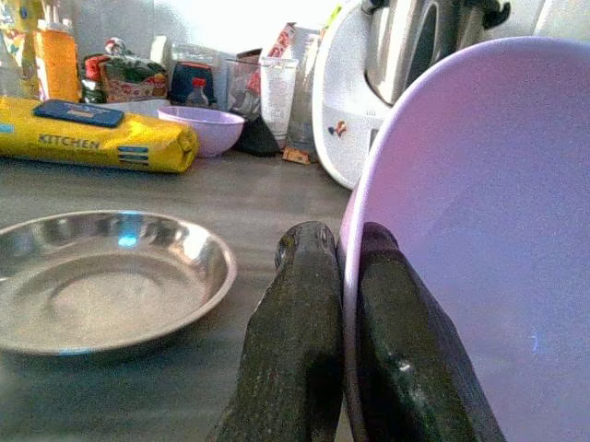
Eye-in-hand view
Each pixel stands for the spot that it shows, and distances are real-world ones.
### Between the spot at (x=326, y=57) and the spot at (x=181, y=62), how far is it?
Approx. 28.5cm.

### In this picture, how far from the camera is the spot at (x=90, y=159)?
Approx. 42.8cm.

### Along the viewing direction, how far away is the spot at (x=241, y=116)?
Approx. 65.1cm.

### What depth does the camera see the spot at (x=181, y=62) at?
Approx. 66.4cm.

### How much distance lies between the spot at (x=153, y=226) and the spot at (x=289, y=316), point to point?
Approx. 24.8cm.

